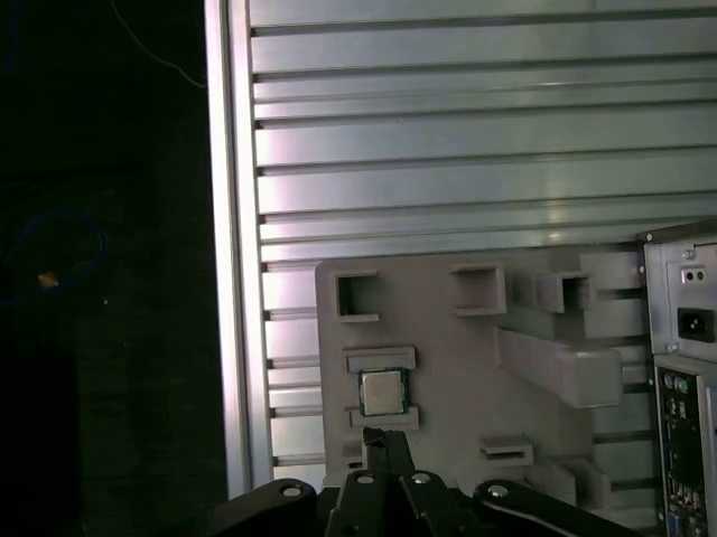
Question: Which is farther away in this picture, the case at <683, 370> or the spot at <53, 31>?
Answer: spot at <53, 31>

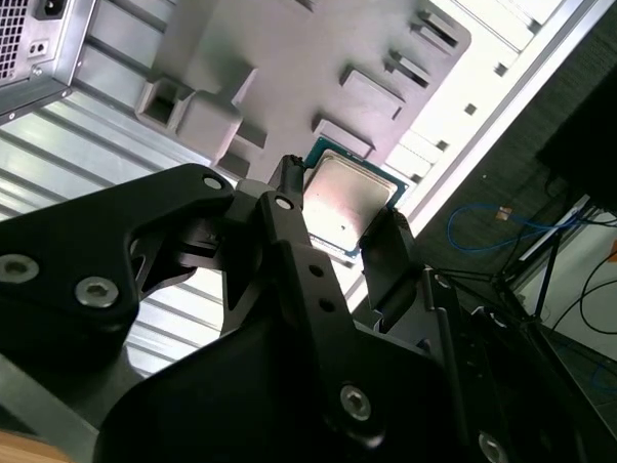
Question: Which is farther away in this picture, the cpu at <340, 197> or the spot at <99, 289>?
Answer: cpu at <340, 197>

